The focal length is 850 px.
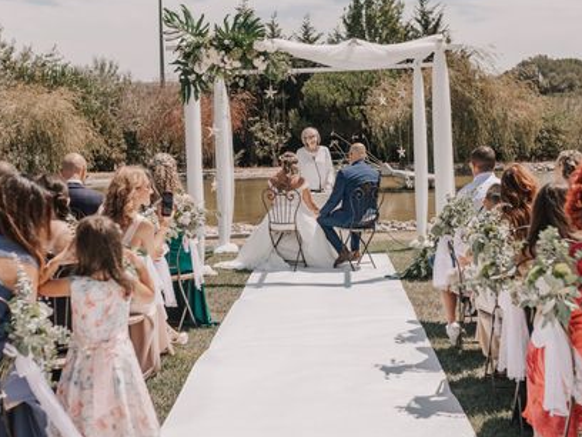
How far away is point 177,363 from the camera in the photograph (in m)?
6.63

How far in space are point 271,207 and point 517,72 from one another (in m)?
23.0

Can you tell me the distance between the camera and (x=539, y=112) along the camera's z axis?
95.5 feet

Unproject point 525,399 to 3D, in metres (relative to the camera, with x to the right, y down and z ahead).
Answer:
(1.40, 1.08, 5.00)

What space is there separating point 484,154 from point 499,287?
2.64 m

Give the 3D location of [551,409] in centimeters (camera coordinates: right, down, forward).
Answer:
(124, 91, 399)

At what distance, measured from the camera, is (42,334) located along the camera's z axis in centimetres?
392

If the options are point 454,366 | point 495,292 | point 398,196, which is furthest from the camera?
point 398,196

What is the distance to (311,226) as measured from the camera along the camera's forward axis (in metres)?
10.9

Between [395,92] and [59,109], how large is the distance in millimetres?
11331

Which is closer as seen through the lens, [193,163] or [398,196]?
[193,163]

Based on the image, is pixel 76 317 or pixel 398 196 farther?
pixel 398 196

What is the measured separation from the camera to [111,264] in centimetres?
413

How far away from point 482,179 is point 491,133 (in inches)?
838

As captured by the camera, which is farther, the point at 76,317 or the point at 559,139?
the point at 559,139

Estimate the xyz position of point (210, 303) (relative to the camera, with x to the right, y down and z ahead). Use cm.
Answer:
(-85, 90, 900)

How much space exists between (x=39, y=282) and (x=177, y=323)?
3720mm

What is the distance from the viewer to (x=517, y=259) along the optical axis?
4.64m

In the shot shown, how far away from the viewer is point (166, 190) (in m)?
7.13

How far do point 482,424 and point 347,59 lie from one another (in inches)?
292

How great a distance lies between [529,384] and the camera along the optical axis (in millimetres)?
4324

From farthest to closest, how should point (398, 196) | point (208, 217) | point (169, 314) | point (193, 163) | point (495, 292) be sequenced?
point (398, 196) > point (208, 217) > point (193, 163) > point (169, 314) > point (495, 292)

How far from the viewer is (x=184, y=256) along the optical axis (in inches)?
300
